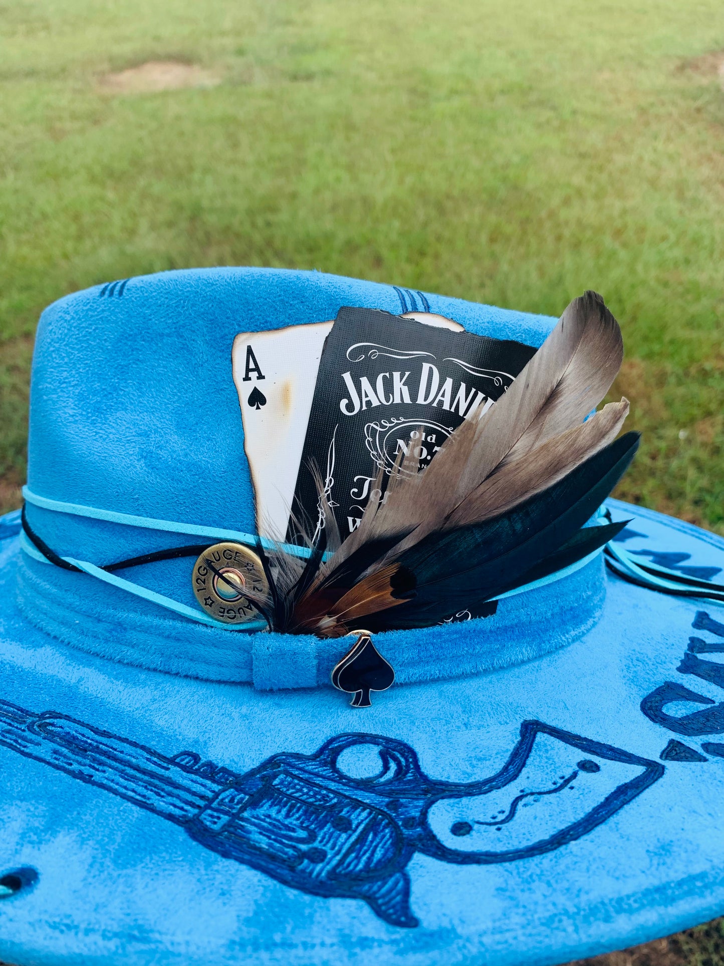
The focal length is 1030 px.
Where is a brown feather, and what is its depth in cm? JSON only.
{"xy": [484, 462], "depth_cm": 28.8}
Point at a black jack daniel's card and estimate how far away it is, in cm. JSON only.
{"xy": [390, 403], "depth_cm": 29.1}
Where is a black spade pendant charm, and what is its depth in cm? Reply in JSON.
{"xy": [362, 671], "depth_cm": 29.0}
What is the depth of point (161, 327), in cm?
30.3
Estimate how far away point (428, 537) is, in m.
0.289
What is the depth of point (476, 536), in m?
0.290
